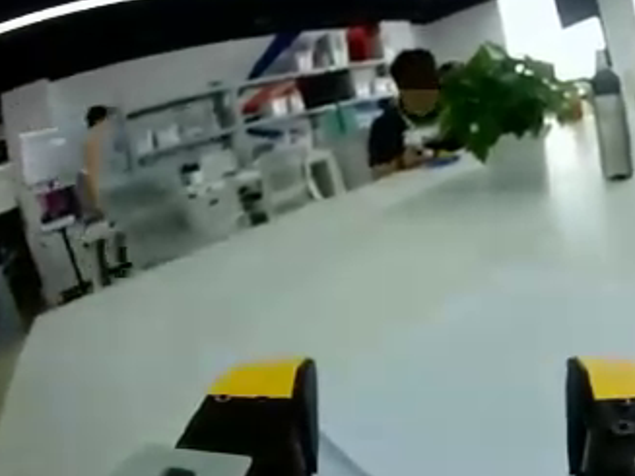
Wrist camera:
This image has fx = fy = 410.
Q1. camera to the point at (276, 117) distance pls
Measure in centimeters.
A1. 540.6 cm.

Q2. camera to the point at (367, 428) distance pls
Measure in centimeters.
A2. 31.2 cm.

Q3. camera to the point at (445, 317) distance pls
Measure in centimeters.
A3. 44.3 cm.

Q4. camera to the point at (529, 455) distance pls
Measure in centimeters.
A4. 22.2 cm.

Q5. camera to the point at (249, 133) distance pls
Measure in centimeters.
A5. 528.1 cm.

